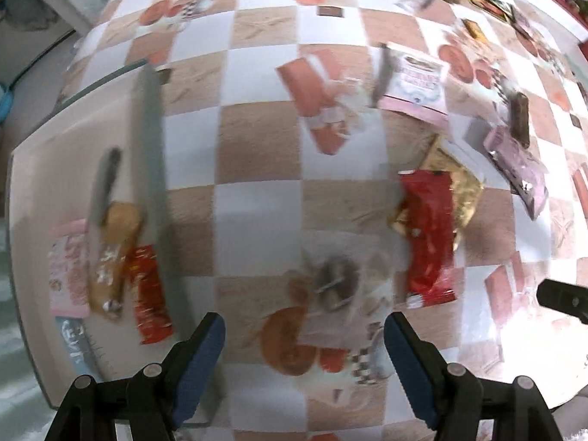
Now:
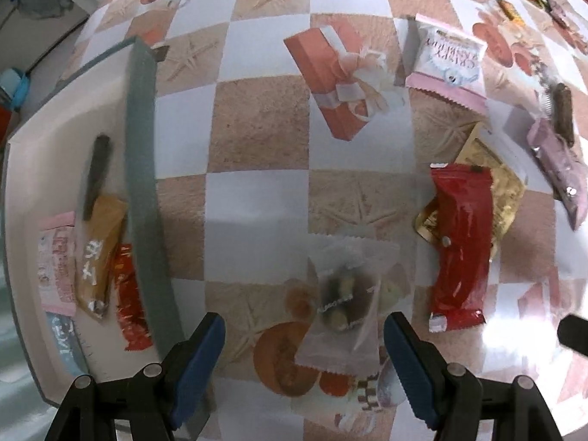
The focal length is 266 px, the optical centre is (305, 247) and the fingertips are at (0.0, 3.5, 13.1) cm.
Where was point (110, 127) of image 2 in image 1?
[121, 142]
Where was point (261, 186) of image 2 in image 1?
[261, 194]
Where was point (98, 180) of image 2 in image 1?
[111, 190]
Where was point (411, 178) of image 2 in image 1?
[385, 183]
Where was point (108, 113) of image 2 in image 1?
[119, 130]
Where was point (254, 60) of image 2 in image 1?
[251, 86]
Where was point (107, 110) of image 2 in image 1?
[117, 127]
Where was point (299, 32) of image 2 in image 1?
[289, 62]
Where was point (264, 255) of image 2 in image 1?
[266, 251]
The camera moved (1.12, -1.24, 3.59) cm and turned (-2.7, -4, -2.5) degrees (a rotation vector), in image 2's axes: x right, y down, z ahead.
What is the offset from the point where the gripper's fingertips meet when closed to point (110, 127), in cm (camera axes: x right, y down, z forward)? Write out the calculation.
Match in image 1: (121, 142)
Lens distortion: too large to triangulate
Estimated depth ≈ 17.3 cm
Right of the camera ≈ -17.5 cm
Down from the camera ≈ -10.9 cm
Offset = (right, down, depth) - fingertips = (-17.5, -10.9, 17.3) - (0.0, 3.5, 13.1) = (-17.5, -14.4, 4.2) cm
Would closing now pinch that exact spot? no
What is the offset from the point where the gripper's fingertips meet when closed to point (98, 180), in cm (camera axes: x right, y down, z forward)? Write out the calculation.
Match in image 1: (111, 190)
Lens distortion: too large to triangulate
Estimated depth ≈ 17.8 cm
Right of the camera ≈ -18.4 cm
Down from the camera ≈ -6.0 cm
Offset = (right, down, depth) - fingertips = (-18.4, -6.0, 17.8) - (0.0, 3.5, 13.1) = (-18.4, -9.5, 4.7) cm
Would closing now pinch that exact spot? no
